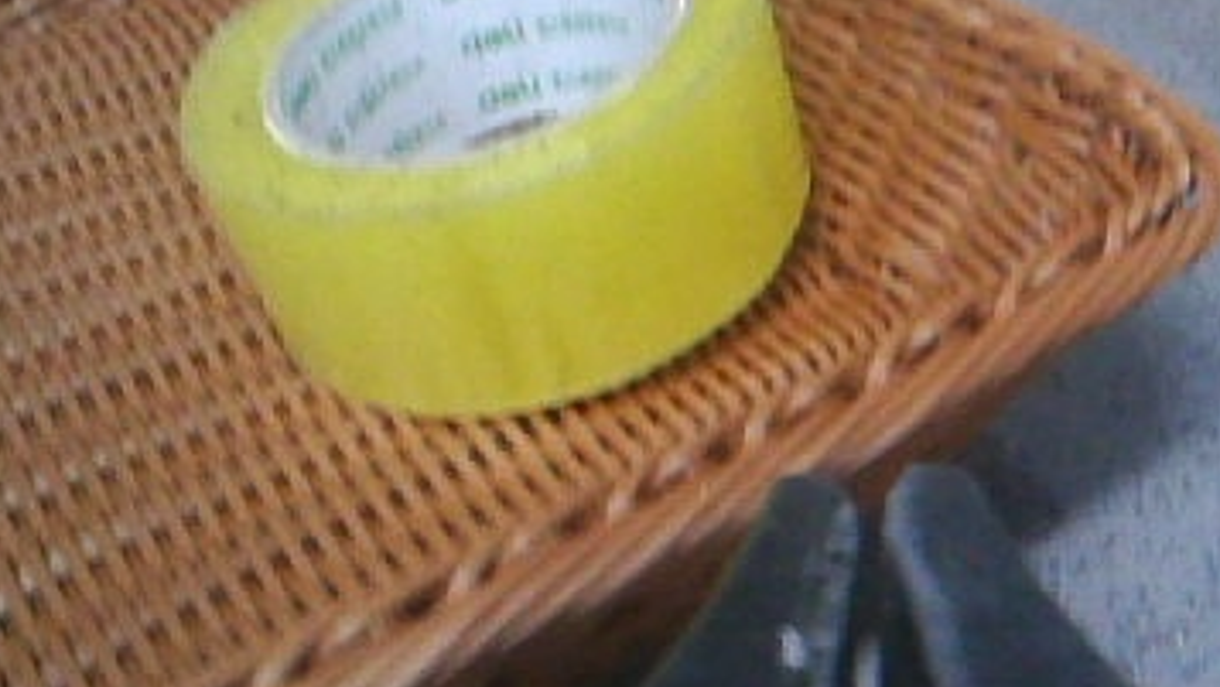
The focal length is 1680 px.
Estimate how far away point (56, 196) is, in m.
0.375
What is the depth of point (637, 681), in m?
0.276
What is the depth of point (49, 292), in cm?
35.1
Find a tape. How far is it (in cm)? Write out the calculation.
Pixel: (534, 210)
Endpoints: (223, 230), (783, 77)
Apparent size = √((783 - 223)² + (230 - 77)²) = 581 px
True size ≈ 10.3 cm
Depth = focal length · true size / apparent size = 1680 · 10.3 / 581 = 29.8 cm
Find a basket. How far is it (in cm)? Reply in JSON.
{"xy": [131, 613], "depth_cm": 27.6}
